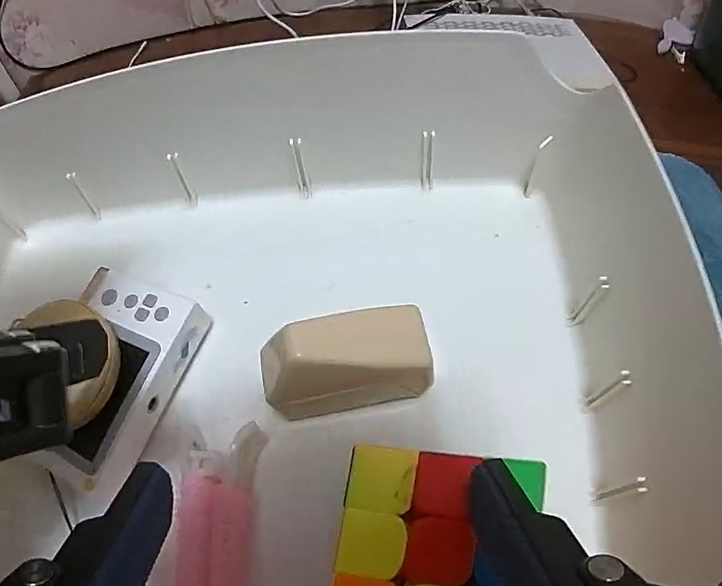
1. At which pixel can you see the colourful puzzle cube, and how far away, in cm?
column 413, row 551, 11.5cm
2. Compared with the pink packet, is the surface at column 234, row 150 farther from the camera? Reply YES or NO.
YES
